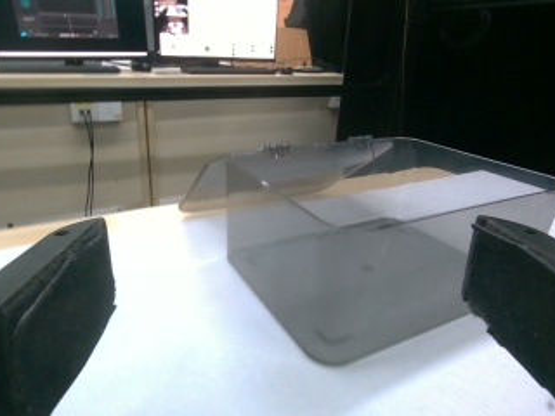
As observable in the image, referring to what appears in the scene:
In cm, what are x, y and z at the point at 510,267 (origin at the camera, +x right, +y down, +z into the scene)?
(5.0, 1.3, 8.4)

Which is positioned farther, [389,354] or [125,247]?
[125,247]

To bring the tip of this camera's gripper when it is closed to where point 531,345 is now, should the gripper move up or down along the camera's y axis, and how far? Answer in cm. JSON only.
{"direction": "down", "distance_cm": 2.1}

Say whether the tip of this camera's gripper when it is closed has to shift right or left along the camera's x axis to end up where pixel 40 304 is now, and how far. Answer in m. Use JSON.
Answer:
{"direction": "left", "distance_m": 0.042}

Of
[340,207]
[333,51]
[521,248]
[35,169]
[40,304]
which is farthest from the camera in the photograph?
[333,51]

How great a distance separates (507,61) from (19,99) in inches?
57.72

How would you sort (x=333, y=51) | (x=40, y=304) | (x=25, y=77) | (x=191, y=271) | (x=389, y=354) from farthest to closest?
1. (x=333, y=51)
2. (x=25, y=77)
3. (x=191, y=271)
4. (x=389, y=354)
5. (x=40, y=304)

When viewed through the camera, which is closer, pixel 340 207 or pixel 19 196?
pixel 340 207

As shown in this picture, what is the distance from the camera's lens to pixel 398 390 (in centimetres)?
22.8

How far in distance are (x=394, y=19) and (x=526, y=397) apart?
1.420m

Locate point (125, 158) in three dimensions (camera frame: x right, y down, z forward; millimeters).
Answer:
(-586, -191, 1404)

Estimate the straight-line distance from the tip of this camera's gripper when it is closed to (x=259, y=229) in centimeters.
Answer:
16.5

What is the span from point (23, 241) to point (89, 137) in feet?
3.364

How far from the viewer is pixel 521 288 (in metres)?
0.081

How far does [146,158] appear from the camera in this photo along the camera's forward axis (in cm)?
145.5

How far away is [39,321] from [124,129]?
143.9cm

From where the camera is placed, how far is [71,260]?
0.230 feet

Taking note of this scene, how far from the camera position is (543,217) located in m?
0.296

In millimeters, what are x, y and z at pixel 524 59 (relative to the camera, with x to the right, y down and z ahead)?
(782, -472, 1248)

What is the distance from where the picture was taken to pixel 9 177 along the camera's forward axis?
1204mm

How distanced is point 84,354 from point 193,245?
0.295 metres

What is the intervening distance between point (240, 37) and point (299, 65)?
0.424m

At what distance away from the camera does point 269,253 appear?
0.883 feet

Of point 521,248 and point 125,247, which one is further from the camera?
point 125,247

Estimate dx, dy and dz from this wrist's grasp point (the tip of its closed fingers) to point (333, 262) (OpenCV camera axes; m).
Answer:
(0.029, 0.024, 0.100)

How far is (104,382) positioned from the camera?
0.694 ft

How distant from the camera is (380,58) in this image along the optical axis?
143.3 cm
